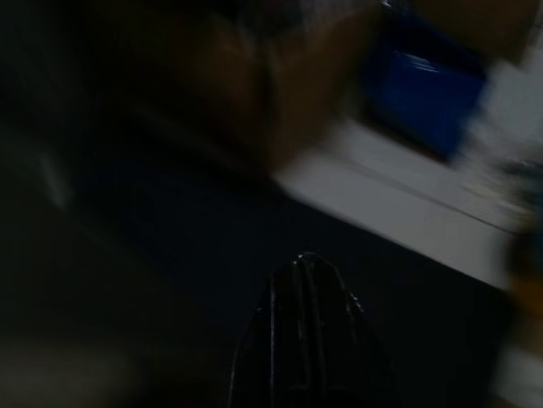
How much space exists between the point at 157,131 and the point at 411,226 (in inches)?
25.34

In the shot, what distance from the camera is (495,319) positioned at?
0.868m

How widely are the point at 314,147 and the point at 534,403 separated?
0.726m

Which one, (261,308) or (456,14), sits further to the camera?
(456,14)

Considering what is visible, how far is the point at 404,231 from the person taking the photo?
35.70 inches

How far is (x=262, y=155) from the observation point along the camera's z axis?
883 mm

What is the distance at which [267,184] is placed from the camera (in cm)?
96.7

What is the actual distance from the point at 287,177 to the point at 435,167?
1.174ft

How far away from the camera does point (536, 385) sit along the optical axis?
2.792 ft

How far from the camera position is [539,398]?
2.769 ft

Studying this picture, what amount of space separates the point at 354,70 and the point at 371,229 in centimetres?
37.0

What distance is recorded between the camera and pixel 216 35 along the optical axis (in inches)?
30.20

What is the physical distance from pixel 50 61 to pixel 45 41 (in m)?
0.041

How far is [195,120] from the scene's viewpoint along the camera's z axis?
882 millimetres

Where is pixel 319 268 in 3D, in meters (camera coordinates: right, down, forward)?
(0.012, 0.015, 0.096)

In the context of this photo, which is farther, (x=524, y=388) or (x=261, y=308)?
(x=524, y=388)

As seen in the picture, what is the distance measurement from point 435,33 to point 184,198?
676 millimetres

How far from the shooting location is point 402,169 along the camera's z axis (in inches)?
38.12

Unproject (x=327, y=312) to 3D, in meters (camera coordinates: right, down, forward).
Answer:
(0.011, 0.022, 0.081)

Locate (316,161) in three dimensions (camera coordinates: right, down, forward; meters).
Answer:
(0.112, -0.104, 0.983)
